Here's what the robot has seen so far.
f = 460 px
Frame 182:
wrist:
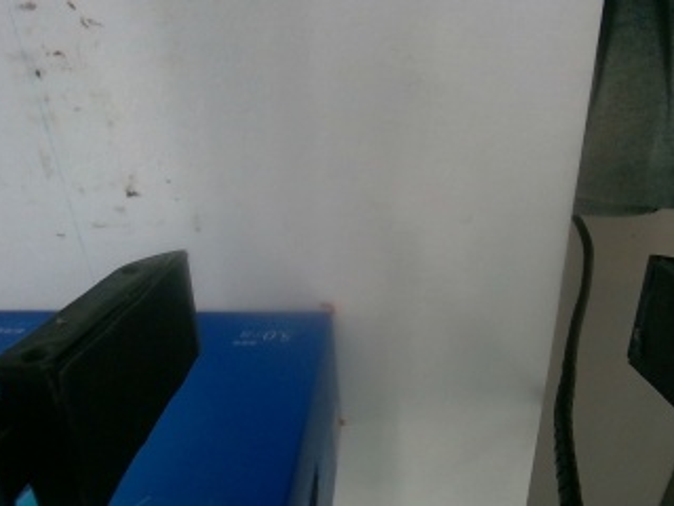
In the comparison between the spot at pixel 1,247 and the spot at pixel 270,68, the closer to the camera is the spot at pixel 270,68.
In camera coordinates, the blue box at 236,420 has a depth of 21 cm.
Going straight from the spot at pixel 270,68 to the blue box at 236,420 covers 17 cm.
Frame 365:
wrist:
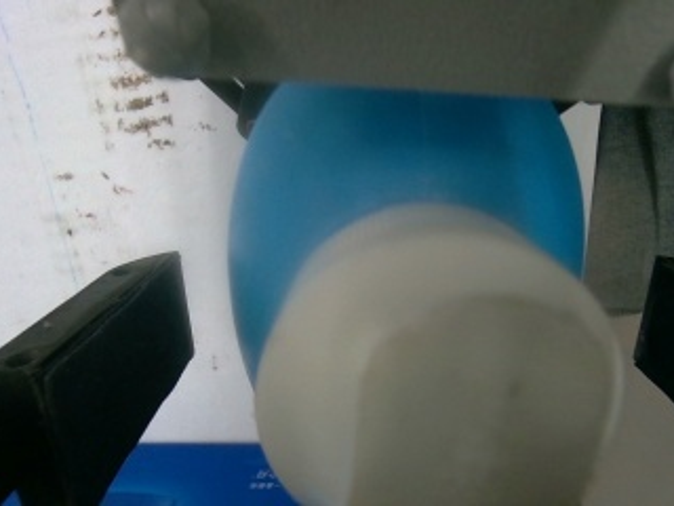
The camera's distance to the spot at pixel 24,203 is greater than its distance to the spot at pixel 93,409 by 20 cm.
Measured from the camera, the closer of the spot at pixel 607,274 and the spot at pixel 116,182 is the spot at pixel 116,182.
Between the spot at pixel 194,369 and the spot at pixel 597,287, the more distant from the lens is the spot at pixel 597,287.
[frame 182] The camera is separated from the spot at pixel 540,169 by 24 cm.
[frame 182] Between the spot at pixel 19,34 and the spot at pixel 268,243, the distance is 17 cm.
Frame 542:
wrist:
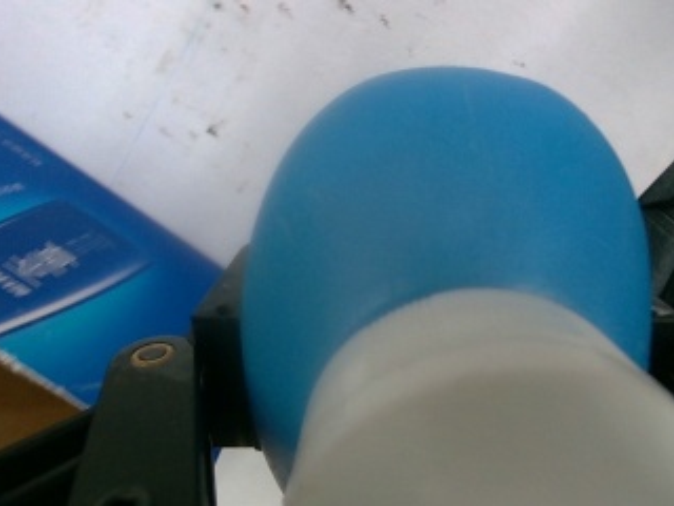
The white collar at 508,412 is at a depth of 5 cm.
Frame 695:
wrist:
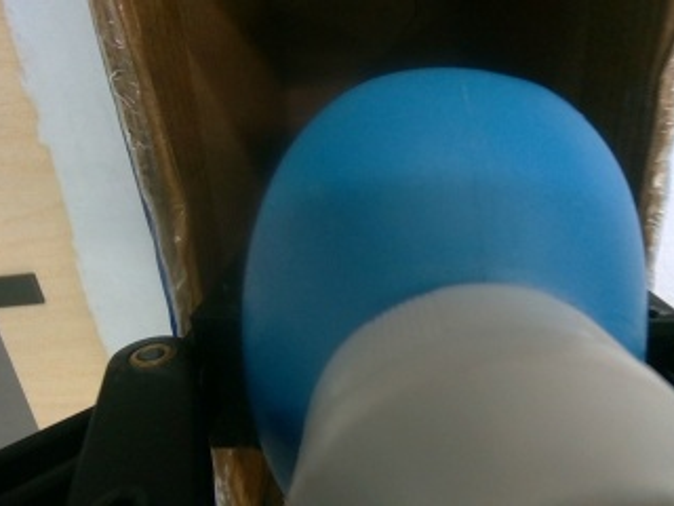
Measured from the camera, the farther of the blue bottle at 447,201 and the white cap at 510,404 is the blue bottle.
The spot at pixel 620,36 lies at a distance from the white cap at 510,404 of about 8 cm.
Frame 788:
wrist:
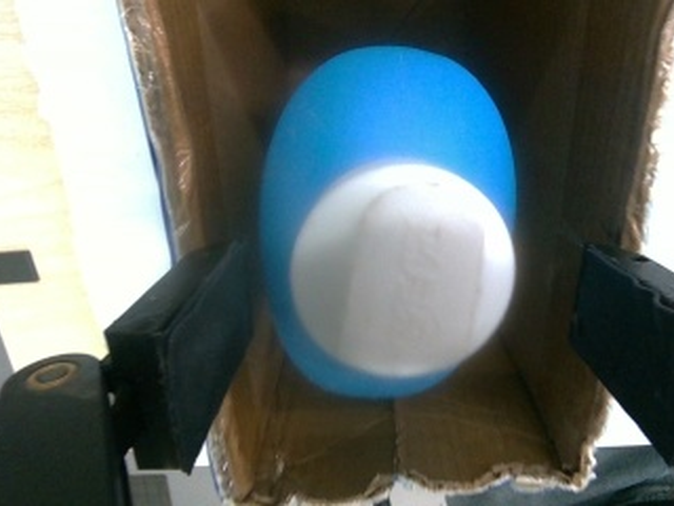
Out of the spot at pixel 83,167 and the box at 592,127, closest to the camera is the box at 592,127.
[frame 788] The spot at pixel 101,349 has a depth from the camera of 32 cm.
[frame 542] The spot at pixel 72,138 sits 32 cm from the camera.
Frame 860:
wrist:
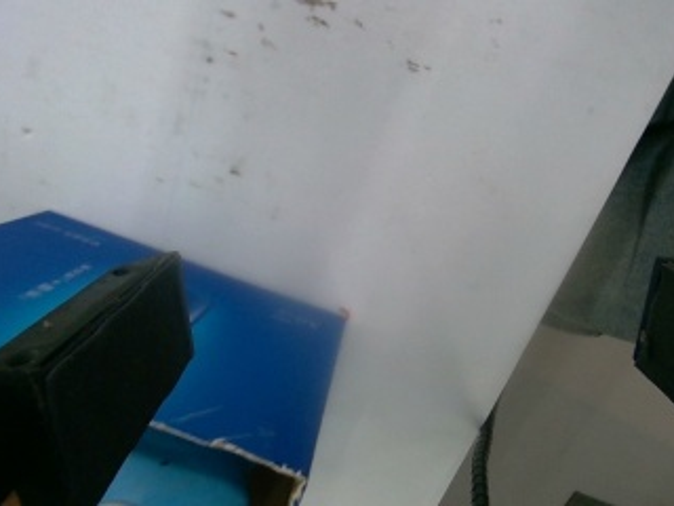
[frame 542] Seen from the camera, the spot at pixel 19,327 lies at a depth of 20 cm.
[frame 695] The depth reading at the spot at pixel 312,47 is 22 cm.
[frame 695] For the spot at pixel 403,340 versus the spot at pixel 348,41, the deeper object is the spot at pixel 348,41.
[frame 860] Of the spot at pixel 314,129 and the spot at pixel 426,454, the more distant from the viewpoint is the spot at pixel 426,454.
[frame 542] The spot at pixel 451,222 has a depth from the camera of 8 cm.
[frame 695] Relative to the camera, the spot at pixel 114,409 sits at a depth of 7 cm.
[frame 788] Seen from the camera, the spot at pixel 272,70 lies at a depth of 19 cm.
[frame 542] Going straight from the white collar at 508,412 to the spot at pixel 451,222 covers 3 cm.
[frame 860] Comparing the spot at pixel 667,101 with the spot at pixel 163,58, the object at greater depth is the spot at pixel 667,101.
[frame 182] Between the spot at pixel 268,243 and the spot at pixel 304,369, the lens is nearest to the spot at pixel 304,369.
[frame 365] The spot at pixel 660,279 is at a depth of 8 cm.
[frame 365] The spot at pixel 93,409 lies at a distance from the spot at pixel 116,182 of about 22 cm.
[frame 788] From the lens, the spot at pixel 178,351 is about 7 cm away.
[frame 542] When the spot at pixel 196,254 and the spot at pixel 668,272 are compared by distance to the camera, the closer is the spot at pixel 196,254.
